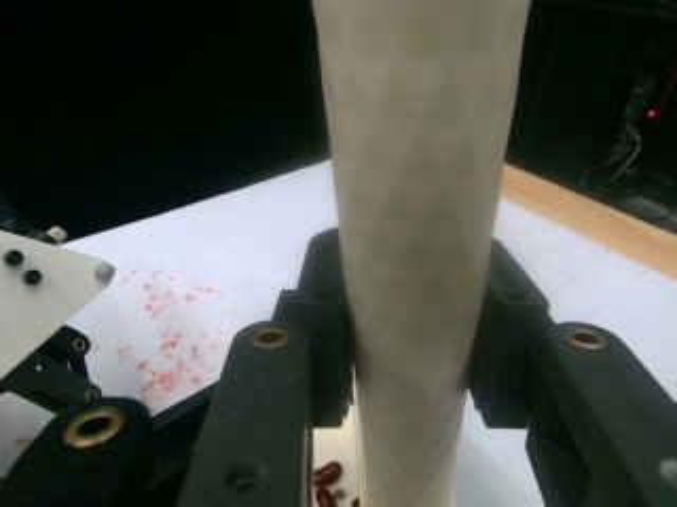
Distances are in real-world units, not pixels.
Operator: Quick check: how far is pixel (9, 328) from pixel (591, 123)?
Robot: About 151.7 cm apart.
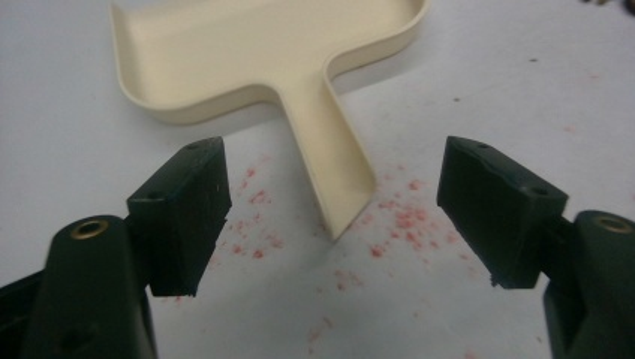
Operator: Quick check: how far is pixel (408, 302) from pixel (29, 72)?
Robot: About 25.7 cm apart.
